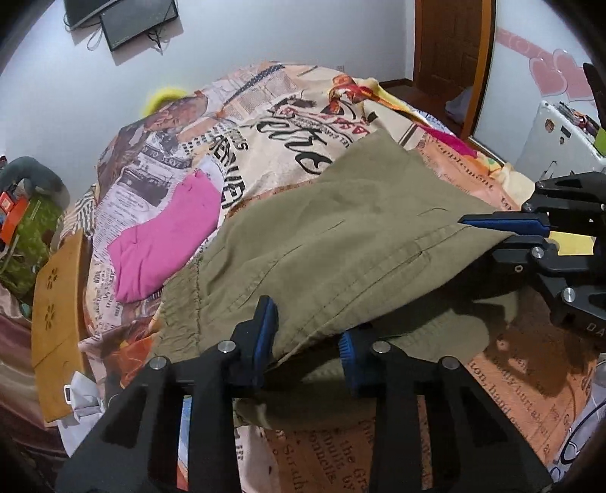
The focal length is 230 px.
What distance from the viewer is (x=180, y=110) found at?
1.698ft

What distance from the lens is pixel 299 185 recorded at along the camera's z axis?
12.07 inches

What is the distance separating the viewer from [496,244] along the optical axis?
8.4cm

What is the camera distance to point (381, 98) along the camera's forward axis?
0.459m

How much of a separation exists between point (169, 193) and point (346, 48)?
1.763 m

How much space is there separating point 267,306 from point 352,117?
0.433 metres

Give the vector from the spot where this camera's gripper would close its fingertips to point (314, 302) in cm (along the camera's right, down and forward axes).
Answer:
(0.5, -1.0, -3.2)

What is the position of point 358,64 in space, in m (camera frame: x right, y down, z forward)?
(0.452, -1.489, 1.469)

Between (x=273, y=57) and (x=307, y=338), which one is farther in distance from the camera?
(x=273, y=57)

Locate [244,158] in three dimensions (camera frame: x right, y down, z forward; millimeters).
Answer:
(-94, -136, 342)

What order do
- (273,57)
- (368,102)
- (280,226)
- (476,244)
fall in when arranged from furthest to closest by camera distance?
(273,57), (368,102), (280,226), (476,244)

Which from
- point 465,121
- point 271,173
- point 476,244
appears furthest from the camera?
point 465,121

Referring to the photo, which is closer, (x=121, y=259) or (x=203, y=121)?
(x=121, y=259)

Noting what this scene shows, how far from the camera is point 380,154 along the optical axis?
319 mm

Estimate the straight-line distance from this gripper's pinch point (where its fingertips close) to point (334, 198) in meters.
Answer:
0.096

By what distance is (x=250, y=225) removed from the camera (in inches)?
7.44

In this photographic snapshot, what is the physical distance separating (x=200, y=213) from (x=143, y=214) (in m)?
0.193

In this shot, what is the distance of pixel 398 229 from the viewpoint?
0.349ft

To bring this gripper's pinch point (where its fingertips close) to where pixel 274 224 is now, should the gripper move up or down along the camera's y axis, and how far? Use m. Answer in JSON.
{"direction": "up", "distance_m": 0.051}

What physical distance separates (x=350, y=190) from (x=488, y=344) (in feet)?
0.543

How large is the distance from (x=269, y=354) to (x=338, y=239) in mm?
63

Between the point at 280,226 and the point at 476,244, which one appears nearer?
the point at 476,244

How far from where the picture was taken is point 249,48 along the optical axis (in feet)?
3.332

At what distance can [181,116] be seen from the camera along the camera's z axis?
1.666ft

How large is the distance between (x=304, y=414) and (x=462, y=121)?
74.58 inches

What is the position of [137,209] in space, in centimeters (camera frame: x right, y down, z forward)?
(-35.6, -7.5, 40.4)

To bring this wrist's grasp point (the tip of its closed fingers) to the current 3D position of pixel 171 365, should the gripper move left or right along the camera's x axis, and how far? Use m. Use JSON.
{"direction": "left", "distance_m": 0.047}
